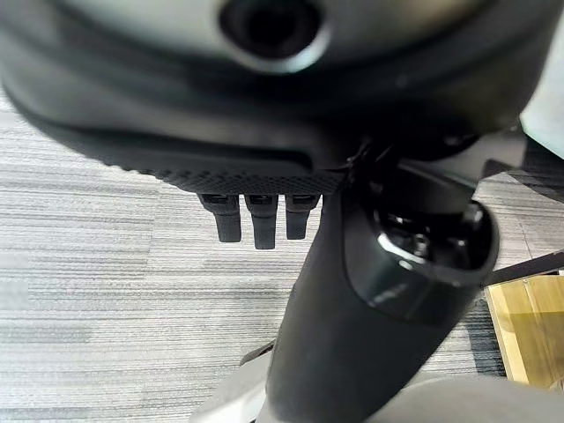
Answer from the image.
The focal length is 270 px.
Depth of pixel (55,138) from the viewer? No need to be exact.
5 centimetres
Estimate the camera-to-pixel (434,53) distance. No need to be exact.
4 centimetres
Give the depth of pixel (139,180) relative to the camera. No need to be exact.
54 centimetres
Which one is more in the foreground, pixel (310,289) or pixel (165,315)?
Pixel (310,289)
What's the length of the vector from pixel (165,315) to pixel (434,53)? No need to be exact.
55 centimetres
